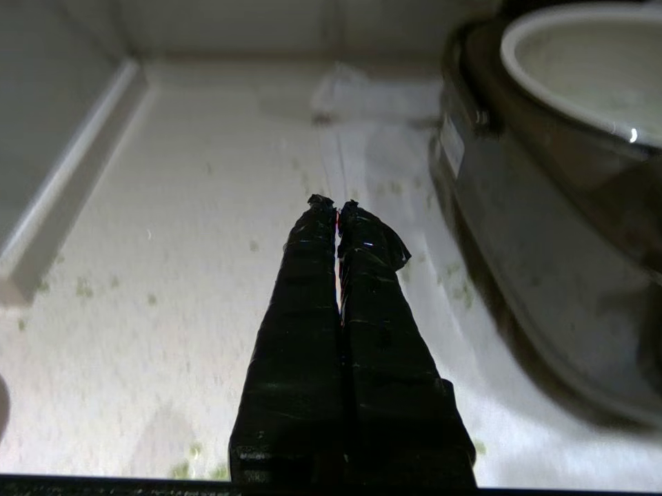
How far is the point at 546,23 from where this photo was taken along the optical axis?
41.4 centimetres

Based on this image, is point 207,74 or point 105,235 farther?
point 207,74

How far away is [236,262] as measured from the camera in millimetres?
418

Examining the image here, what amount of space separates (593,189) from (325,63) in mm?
490

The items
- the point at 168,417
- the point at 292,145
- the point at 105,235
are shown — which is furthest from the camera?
the point at 292,145

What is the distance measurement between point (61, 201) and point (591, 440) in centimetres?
48.6

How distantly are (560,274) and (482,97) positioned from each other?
0.14m

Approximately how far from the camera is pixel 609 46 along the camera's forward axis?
1.448ft

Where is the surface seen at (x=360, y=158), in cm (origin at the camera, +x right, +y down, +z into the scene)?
(3.4, -10.6, 53.6)

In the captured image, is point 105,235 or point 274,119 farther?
point 274,119

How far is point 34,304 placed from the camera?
1.196 feet

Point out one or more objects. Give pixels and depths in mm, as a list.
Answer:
- cooker (543,227): 296 mm

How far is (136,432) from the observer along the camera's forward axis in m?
0.30

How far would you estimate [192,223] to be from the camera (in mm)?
450

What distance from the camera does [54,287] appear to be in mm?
379

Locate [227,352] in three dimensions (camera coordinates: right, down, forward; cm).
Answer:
(-8.3, 8.3, 34.9)

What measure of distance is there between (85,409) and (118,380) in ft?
0.10

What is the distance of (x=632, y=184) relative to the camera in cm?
23.1
